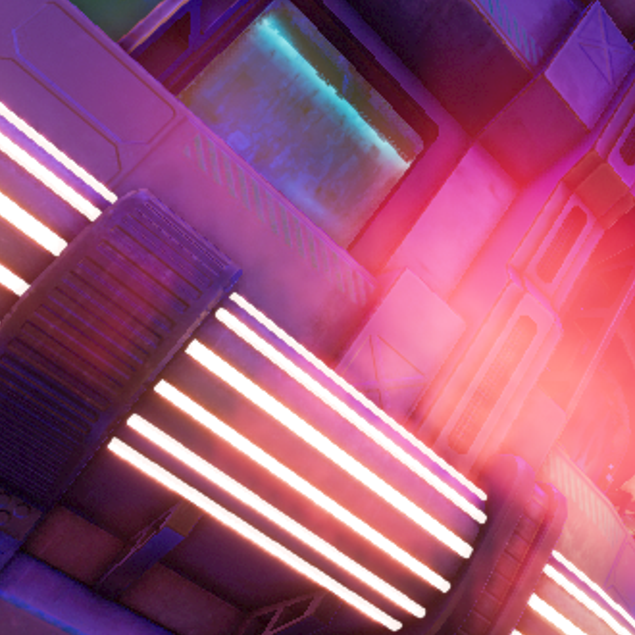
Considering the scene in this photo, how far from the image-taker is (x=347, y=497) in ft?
7.31

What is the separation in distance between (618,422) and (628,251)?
1626 millimetres

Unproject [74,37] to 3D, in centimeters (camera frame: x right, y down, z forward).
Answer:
(-91, -105, 290)

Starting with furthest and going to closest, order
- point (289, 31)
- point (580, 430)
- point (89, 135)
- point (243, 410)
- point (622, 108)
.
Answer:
1. point (580, 430)
2. point (289, 31)
3. point (622, 108)
4. point (89, 135)
5. point (243, 410)

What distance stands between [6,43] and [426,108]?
2267mm

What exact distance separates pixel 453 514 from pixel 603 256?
2.53 metres

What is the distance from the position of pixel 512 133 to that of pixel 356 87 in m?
1.01

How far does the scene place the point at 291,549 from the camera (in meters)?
2.28

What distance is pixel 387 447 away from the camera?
7.60 ft

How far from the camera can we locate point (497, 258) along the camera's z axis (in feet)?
11.2

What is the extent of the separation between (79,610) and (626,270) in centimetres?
382

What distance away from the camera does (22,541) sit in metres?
2.69

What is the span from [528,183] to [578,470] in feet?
6.13

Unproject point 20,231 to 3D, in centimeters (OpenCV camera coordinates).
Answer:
(-86, -22, 212)

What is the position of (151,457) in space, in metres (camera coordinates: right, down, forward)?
(-0.56, 0.50, 2.22)

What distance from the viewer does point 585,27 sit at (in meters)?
3.80

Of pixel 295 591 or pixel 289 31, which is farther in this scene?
pixel 289 31

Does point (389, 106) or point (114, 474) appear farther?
point (389, 106)

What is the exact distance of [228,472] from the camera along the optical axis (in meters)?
2.18

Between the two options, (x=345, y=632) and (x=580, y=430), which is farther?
(x=580, y=430)

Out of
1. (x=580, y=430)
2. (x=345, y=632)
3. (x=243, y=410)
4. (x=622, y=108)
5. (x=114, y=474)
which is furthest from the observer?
(x=580, y=430)

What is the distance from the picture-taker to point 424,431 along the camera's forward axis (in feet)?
8.72

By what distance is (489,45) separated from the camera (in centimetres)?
378
